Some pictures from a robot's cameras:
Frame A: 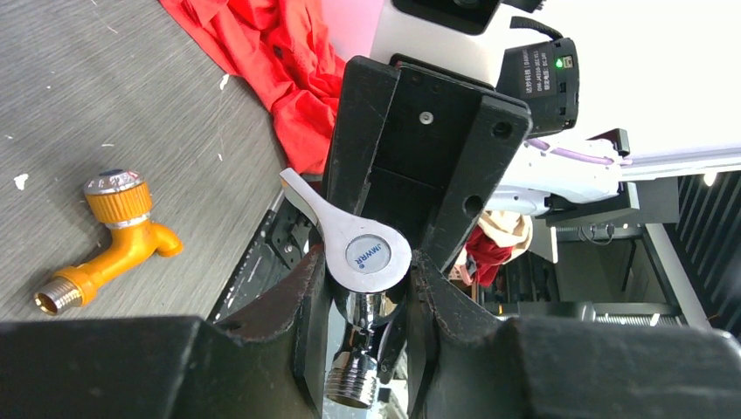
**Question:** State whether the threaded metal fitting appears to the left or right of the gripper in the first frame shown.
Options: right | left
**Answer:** left

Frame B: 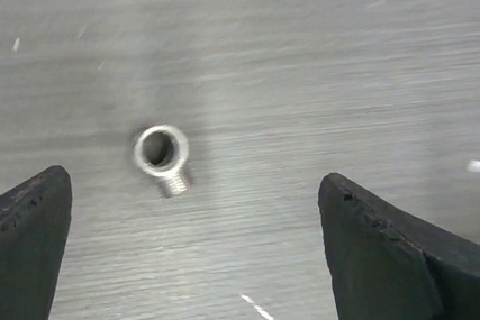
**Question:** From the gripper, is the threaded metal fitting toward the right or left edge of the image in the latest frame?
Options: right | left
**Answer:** left

